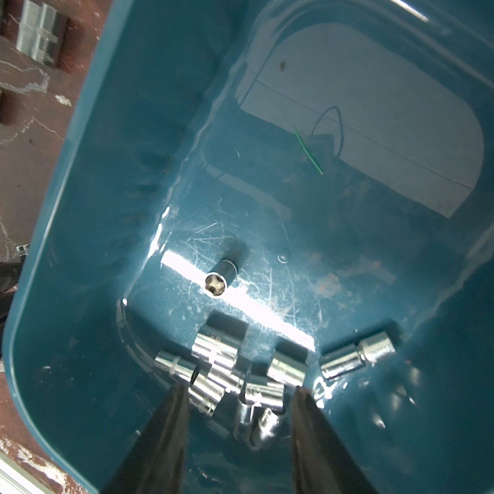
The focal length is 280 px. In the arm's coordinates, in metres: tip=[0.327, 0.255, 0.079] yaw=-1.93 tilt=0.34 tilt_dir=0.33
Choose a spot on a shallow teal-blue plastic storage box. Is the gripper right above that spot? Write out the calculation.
Shallow teal-blue plastic storage box: pixel (457, 226)
Going straight down, the gripper lands at: (263, 313)
Offset right in the image ≈ 0.085 m
Offset up in the image ≈ 0.050 m
Image right, in the arm's axes = (cos(yaw), sin(yaw)) = (cos(-1.93), sin(-1.93)) = (-0.352, -0.936)
Image up, in the arm's axes = (-sin(yaw), cos(yaw)) = (0.936, -0.352)
Move = offset right × image right + offset up × image up = 0.085 × (-0.352, -0.936) + 0.050 × (0.936, -0.352) = (0.017, -0.097) m
Target = tip + move = (0.327, 0.255) + (0.017, -0.097) = (0.344, 0.158) m
Length of the move = √(0.017² + (-0.097)²) = 0.098 m
Lined up (within 0.02 m)? 0.098 ≥ 0.02, so no
